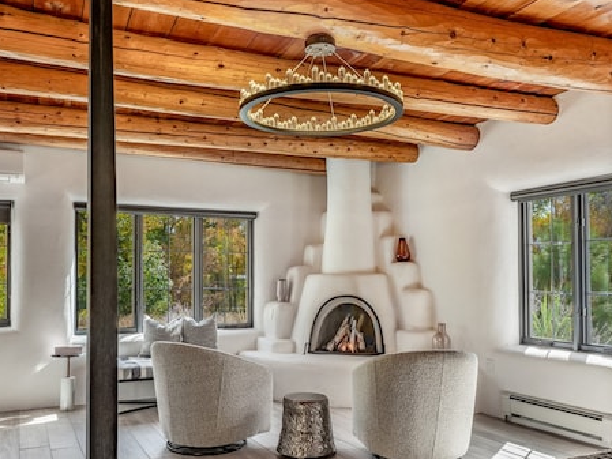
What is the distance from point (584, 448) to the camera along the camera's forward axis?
393 centimetres

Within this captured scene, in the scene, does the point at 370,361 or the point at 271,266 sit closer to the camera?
the point at 370,361

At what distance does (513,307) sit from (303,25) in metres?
3.31

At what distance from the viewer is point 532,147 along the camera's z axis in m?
4.64

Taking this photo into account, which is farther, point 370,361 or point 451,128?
point 451,128

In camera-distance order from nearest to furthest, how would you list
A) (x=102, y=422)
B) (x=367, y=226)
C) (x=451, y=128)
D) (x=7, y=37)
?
(x=102, y=422) < (x=7, y=37) < (x=451, y=128) < (x=367, y=226)

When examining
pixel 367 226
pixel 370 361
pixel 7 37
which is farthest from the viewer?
pixel 367 226

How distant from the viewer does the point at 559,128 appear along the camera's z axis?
440cm

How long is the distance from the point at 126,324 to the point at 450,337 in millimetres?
3292

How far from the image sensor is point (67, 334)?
540 cm

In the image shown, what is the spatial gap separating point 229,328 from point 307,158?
83.4 inches

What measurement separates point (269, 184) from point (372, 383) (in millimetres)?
3410

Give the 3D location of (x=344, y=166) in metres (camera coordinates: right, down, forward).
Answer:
(0.40, -0.66, 6.02)

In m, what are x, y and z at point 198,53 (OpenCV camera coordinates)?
(-0.64, -1.04, 3.40)

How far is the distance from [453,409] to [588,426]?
126 centimetres

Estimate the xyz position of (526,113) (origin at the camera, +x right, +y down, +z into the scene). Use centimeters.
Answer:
(166, -87, 436)

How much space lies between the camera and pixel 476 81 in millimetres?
4120

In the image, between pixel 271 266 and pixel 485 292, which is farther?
pixel 271 266

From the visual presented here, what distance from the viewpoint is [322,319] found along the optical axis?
578 cm

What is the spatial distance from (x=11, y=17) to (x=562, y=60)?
2.99 metres

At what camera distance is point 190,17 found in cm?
262

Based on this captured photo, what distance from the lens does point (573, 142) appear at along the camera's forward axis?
4292 millimetres

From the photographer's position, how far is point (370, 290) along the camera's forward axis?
18.9 feet
